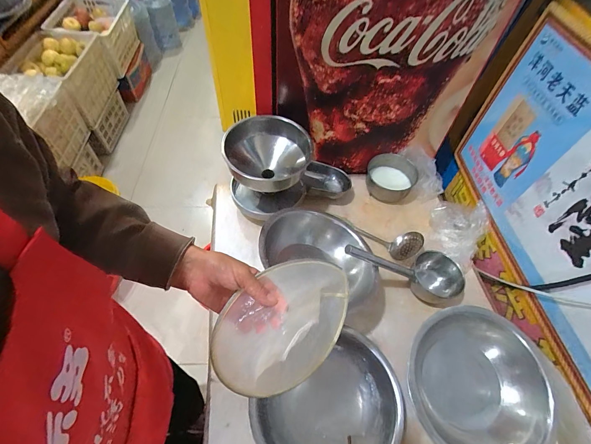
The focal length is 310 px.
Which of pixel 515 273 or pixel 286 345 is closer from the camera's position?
pixel 286 345

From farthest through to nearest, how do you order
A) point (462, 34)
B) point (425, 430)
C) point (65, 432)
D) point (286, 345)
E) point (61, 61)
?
point (61, 61), point (462, 34), point (425, 430), point (286, 345), point (65, 432)

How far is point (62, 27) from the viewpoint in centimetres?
191.0

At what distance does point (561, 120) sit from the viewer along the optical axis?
0.724 meters

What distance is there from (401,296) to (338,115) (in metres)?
0.587

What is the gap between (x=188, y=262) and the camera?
1.264ft

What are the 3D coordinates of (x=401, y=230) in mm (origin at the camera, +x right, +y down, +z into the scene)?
(350, 28, 1011)

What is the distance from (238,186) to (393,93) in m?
0.562

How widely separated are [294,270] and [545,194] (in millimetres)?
709

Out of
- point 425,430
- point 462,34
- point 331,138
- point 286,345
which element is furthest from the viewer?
point 331,138

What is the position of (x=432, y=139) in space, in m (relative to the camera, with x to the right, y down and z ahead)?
(0.472, -0.284, 1.052)

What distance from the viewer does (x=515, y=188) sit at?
86.7cm

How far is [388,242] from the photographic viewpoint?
3.223ft

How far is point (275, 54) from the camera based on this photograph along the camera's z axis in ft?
2.823

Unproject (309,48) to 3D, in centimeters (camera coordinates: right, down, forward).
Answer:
(3.7, -45.6, 80.4)

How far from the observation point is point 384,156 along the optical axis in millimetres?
1082

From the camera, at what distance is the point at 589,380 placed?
0.669 metres

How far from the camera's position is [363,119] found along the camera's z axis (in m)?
0.974

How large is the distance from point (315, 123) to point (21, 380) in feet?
3.086

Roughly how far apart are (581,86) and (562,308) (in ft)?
1.639

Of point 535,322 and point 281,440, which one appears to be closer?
point 281,440

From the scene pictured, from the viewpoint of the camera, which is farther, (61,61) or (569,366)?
(61,61)

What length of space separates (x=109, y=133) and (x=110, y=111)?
0.163 m
